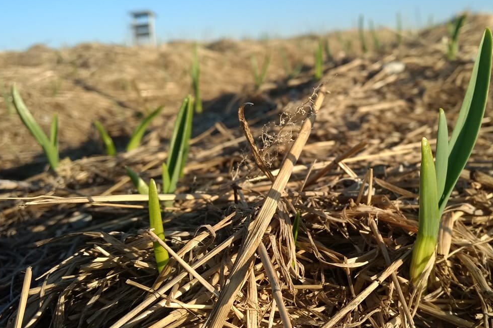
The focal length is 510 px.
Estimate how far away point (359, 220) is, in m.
0.27
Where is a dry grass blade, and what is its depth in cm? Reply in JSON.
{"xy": [287, 324], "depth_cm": 19.1}
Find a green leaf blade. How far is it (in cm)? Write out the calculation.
Pixel: (470, 117)
Opposite edges: (442, 210), (491, 33)
Apparent size = sqrt((491 - 442)^2 + (210 - 33)^2) = 184 px
Real size: about 9.1 cm
Distance = focal length * real size / apparent size = 510 * 9.1 / 184 = 25.2 cm
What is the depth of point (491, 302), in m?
0.25
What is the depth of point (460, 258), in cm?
26.1
